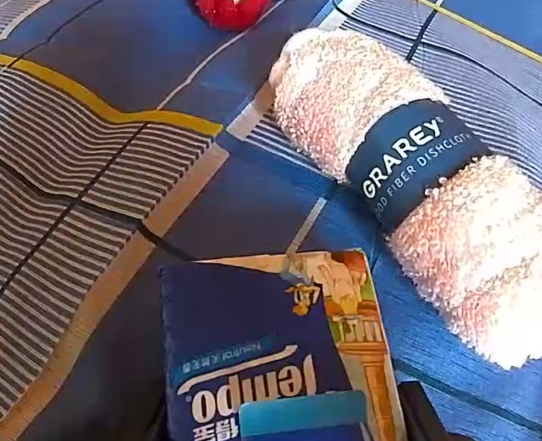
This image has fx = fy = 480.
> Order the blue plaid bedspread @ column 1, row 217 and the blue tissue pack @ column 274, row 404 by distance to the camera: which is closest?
the blue tissue pack
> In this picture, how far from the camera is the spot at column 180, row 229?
146 millimeters
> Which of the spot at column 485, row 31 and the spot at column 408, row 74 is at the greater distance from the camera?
the spot at column 485, row 31
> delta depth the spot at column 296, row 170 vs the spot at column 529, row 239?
53 millimeters
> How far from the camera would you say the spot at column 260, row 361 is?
98 millimeters
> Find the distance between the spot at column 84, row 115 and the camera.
182 millimeters
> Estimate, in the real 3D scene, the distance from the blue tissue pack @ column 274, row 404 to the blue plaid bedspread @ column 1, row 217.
120 millimeters
